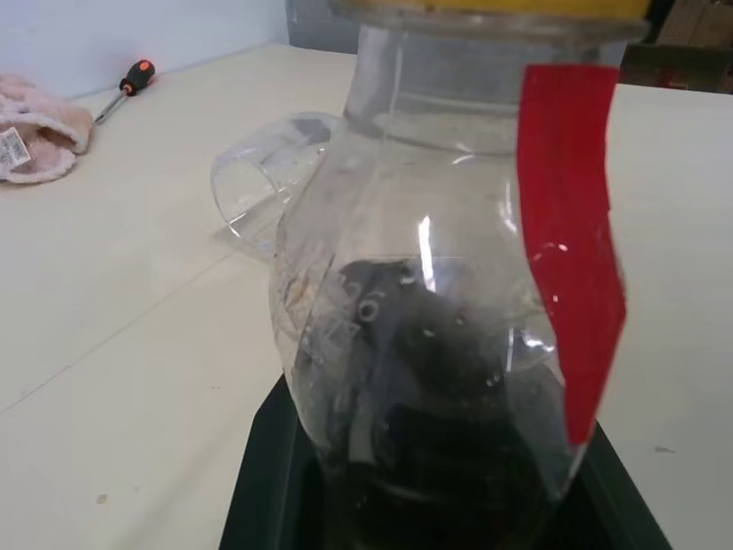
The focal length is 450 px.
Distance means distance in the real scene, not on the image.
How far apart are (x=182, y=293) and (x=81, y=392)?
0.066 m

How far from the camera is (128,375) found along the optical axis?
0.191 meters

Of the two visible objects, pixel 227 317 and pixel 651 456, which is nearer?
pixel 651 456

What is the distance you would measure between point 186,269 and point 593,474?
9.06 inches

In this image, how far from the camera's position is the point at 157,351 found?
0.660 ft

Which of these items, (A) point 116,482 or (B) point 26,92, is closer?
(A) point 116,482

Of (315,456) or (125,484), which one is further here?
(125,484)

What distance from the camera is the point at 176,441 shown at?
0.538 feet

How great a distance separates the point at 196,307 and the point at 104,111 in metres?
0.373

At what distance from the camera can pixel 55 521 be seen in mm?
142

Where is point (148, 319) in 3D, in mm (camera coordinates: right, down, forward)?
(-105, 19, 219)

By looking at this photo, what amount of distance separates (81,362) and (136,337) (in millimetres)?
24

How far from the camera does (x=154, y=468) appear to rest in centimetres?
15.6

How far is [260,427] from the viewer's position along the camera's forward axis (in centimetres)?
6.8

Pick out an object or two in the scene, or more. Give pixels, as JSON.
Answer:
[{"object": "bottle", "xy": [436, 345]}]

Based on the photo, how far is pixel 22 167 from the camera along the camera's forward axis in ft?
1.128

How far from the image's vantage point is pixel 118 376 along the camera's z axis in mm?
190

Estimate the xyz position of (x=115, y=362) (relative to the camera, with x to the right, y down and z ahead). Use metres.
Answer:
(-0.109, 0.036, 0.197)
